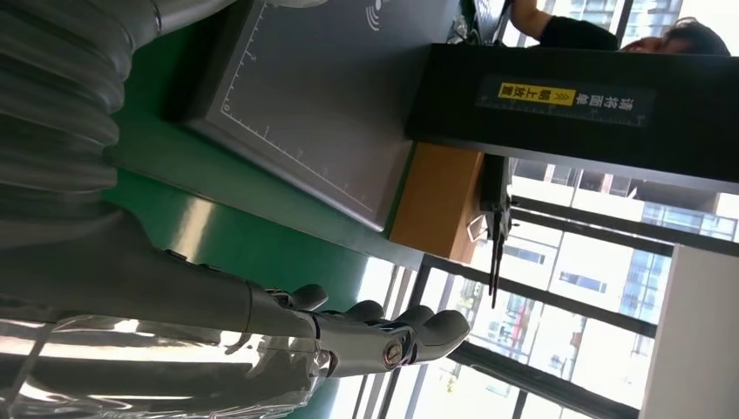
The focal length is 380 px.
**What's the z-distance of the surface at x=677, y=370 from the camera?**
181.9 centimetres

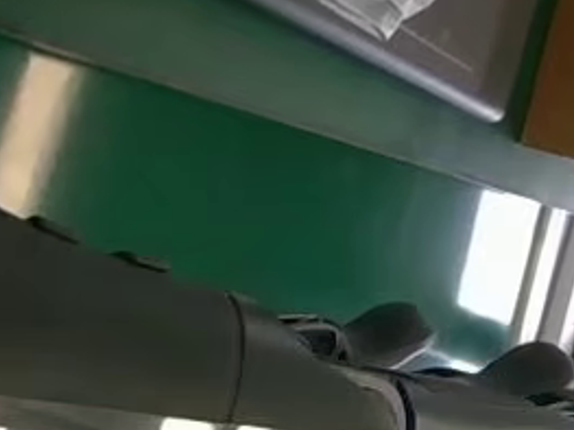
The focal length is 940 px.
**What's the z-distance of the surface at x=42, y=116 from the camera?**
37.0 centimetres

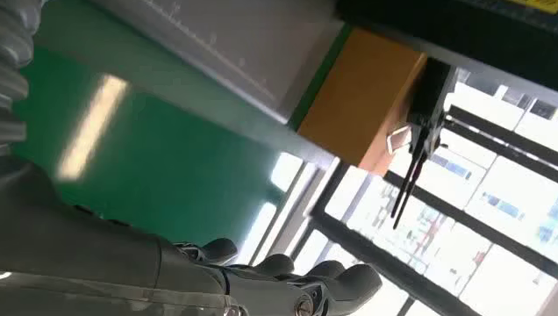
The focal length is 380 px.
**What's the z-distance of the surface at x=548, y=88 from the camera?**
36.1 centimetres

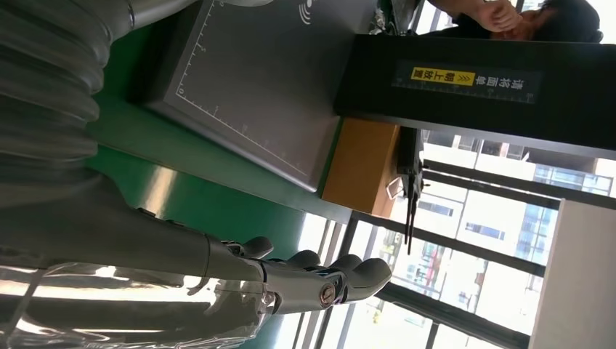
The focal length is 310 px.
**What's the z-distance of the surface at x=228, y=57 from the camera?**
31.6 centimetres

